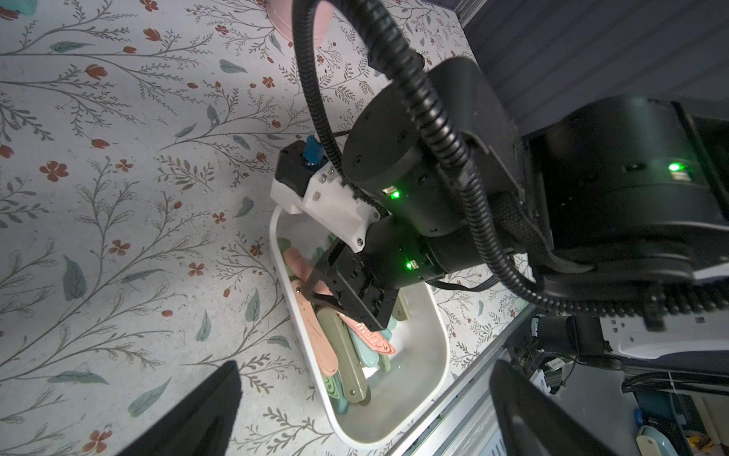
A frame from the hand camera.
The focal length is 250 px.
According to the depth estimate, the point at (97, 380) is 20 centimeters from the camera.
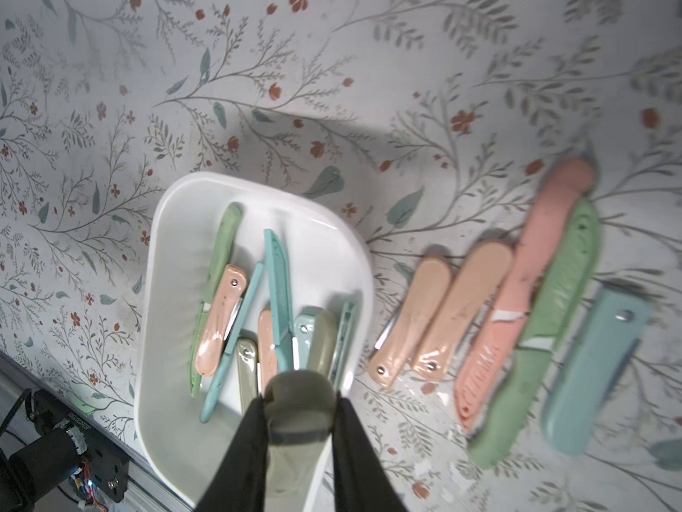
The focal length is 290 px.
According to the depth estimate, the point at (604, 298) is 18 centimeters from the camera.
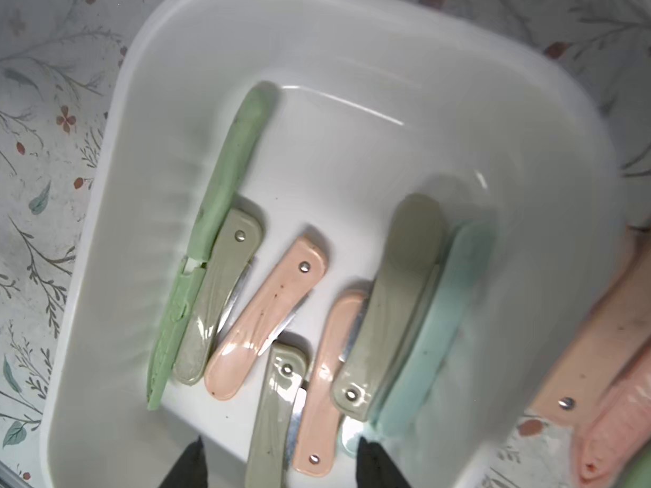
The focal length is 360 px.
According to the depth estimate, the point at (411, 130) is 17 centimeters from the camera.
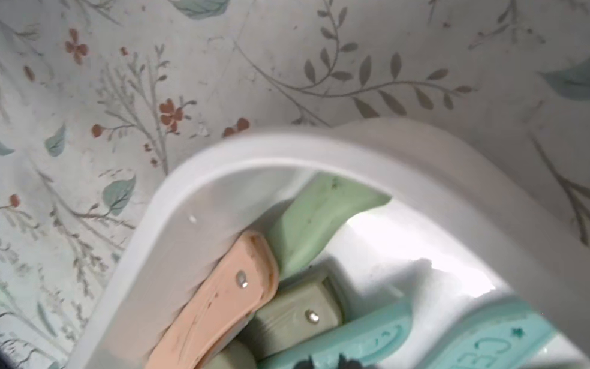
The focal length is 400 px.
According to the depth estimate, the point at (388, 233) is 13 centimeters from the camera.
